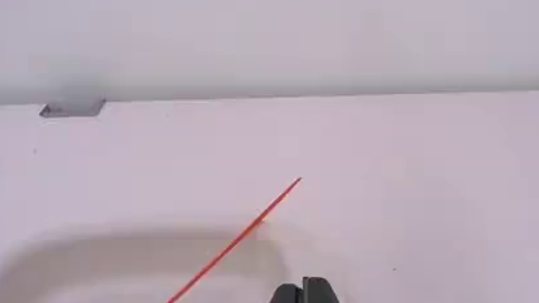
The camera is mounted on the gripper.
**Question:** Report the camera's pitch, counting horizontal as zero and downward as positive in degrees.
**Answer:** 34°

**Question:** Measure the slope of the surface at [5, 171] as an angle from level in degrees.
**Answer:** 0°

